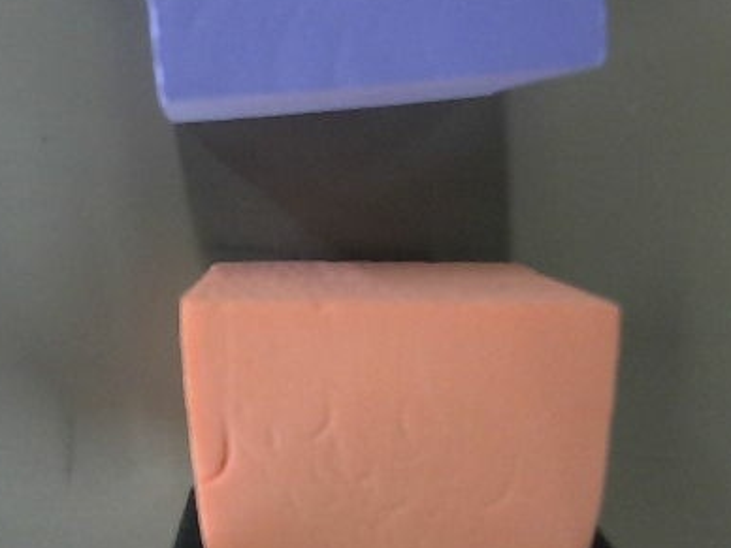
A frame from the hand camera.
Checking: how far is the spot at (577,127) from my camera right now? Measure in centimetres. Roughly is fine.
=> ~19 cm
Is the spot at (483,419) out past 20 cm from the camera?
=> nope
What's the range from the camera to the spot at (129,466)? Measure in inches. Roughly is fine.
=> ~7 in
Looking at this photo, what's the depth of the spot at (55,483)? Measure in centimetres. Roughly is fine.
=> ~17 cm
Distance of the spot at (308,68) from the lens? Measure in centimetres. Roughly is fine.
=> ~12 cm
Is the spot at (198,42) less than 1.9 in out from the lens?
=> nope
